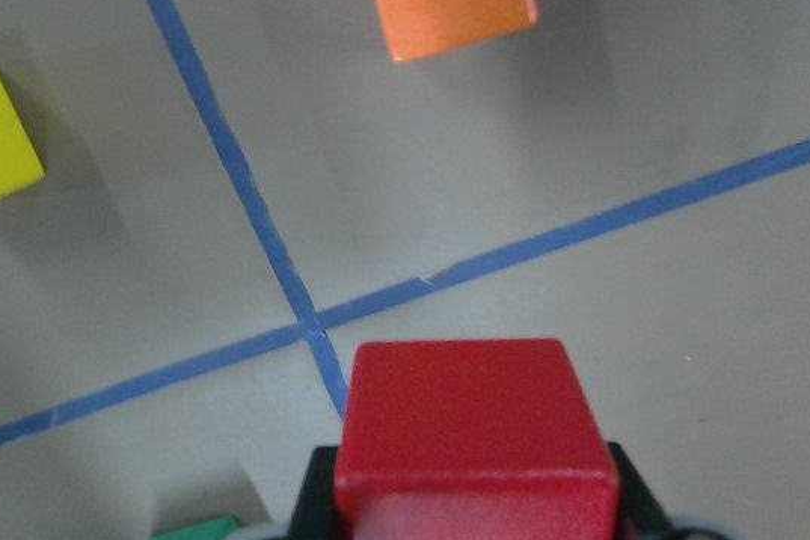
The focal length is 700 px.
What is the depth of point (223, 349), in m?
0.33
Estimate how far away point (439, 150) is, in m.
0.29
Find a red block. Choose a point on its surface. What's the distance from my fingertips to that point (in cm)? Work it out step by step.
Where the fingertips would meet: pixel (464, 483), depth ≈ 16.0 cm
Red block: pixel (475, 486), depth ≈ 12.3 cm
Ahead = object depth − fingertip depth = 12.3 − 16.0 = -3.7 cm
Right of the fingertips ≈ -0.1 cm
Down from the fingertips ≈ -1.3 cm
Distance = √(ahead² + right² + down²) = √((-3.7)² + (-0.1)² + (-1.3)²) = 3.9 cm
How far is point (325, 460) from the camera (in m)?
0.15
